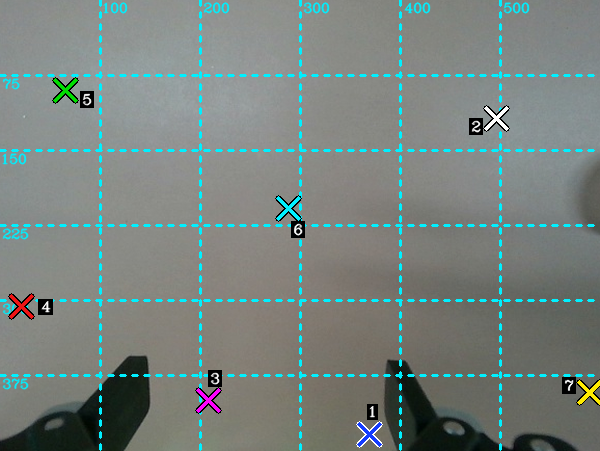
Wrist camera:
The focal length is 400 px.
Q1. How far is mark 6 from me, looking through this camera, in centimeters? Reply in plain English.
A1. It's roughly 58.8 centimetres from the lens.

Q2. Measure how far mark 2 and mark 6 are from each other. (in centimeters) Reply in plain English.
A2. Looks like 31.4 centimetres.

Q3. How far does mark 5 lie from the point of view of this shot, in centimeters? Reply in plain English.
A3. I'd estimate 56.7 centimetres.

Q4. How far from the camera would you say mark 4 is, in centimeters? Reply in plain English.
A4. The depth is 63.1 centimetres.

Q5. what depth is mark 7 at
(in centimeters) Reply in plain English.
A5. 62.1 centimetres from the camera.

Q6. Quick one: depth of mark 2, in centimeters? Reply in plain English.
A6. Maybe 55.6 centimetres.

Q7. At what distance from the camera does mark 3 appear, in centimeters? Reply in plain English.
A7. I'd say 65.0 centimetres.

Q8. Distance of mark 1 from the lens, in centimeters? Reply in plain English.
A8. Its depth is about 65.0 centimetres.

